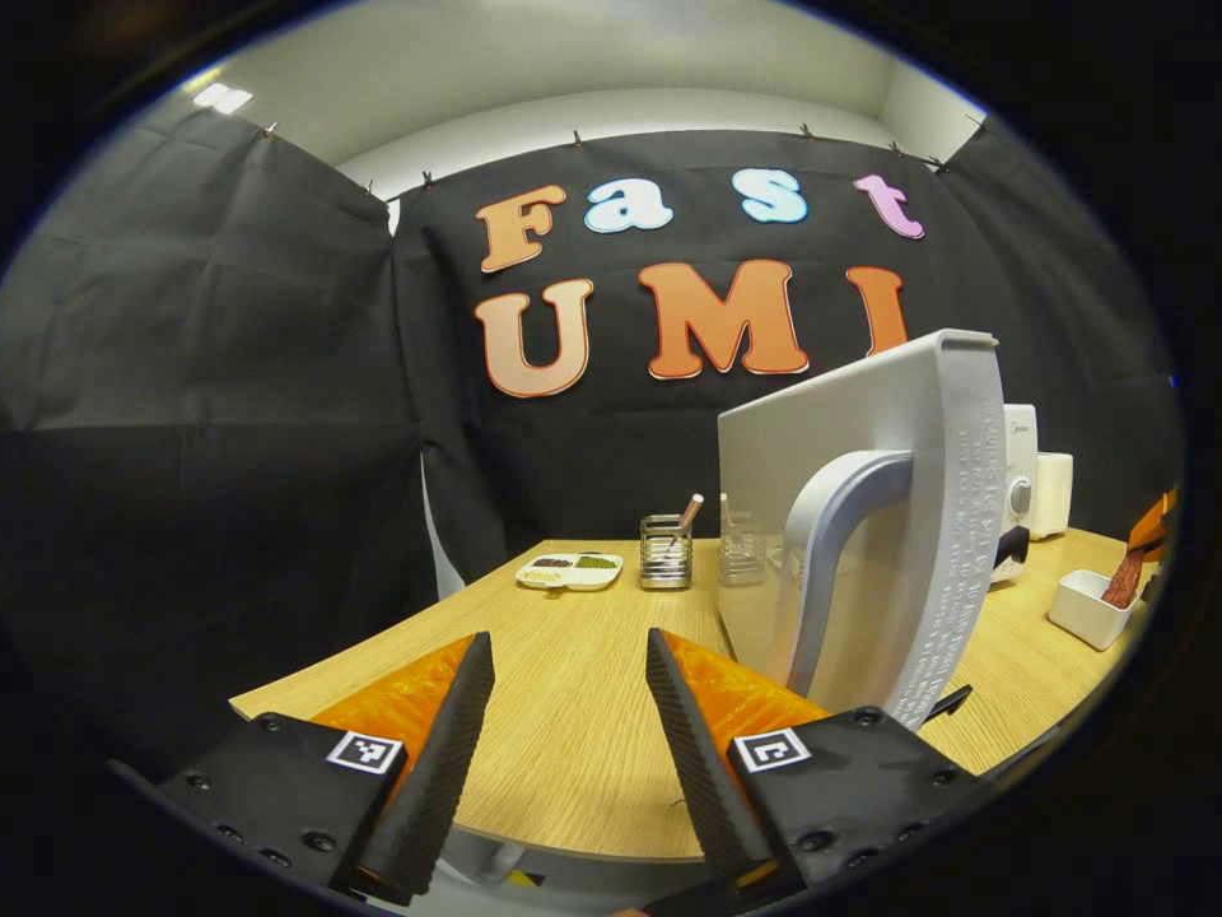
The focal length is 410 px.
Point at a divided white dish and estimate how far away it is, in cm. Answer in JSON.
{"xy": [572, 571], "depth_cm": 63.0}
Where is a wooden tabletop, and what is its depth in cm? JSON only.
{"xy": [589, 752], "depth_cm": 20.9}
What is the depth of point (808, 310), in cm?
73.7
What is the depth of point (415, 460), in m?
1.039
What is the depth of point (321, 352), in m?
0.765
